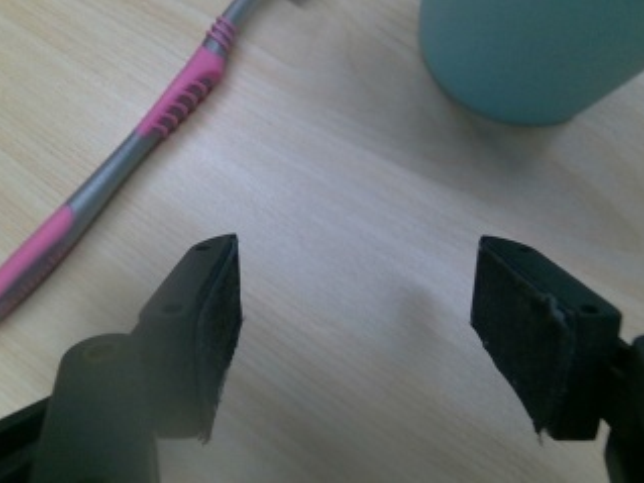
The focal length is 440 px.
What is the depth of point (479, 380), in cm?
13.2
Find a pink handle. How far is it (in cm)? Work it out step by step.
Pixel: (23, 271)
Edge pixels: (5, 265), (31, 290)
Size in pixels = √((31 - 5)² + (290 - 265)²) = 36 px
Actual size ≈ 1.1 cm
Depth = focal length · actual size / size in pixels = 440 · 1.1 / 36 = 13.4 cm
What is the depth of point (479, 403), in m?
0.13
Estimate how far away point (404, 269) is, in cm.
14.0
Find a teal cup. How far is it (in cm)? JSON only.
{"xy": [527, 57], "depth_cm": 11.4}
